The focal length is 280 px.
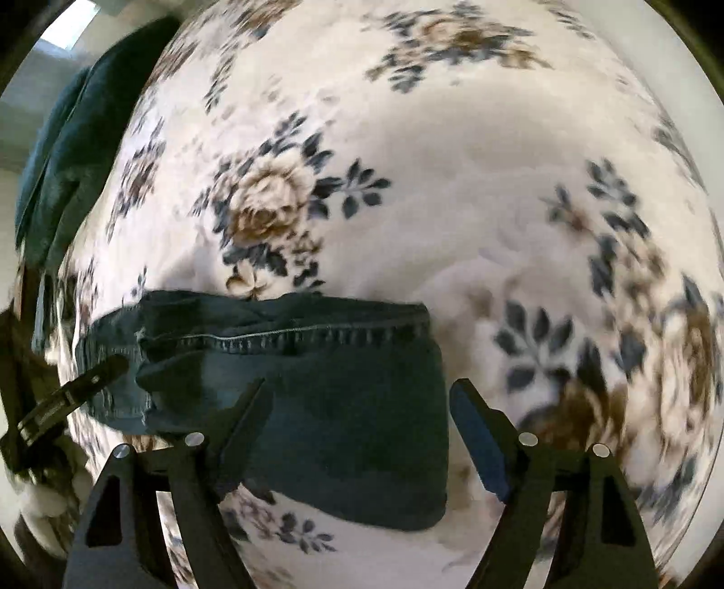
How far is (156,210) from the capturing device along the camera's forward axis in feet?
1.012

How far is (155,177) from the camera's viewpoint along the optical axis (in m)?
0.320

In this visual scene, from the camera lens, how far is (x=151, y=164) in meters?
0.330
